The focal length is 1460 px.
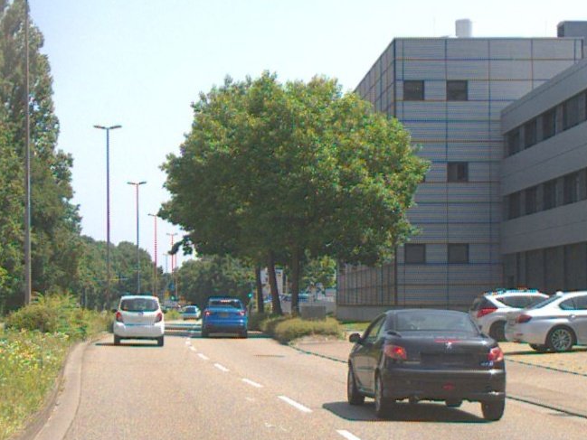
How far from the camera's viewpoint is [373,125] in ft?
220

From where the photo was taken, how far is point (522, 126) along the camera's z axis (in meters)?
77.4

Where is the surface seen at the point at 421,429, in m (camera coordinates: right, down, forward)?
(1.54, 2.41, 17.56)

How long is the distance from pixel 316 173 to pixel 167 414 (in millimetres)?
42755

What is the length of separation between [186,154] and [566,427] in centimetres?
5063

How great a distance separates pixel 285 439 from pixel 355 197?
1813 inches

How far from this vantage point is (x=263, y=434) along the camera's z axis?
1681 cm

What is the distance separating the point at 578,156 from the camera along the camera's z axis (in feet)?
216

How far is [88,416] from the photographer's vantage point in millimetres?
19089

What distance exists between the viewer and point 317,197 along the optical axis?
62.3 meters

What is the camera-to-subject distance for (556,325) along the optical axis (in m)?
37.1

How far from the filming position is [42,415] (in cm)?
1746

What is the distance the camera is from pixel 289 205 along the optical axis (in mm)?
62823

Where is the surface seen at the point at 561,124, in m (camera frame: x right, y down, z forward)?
(12.58, -4.28, 69.63)

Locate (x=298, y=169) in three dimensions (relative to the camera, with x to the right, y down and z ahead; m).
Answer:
(0.22, -2.07, 62.76)
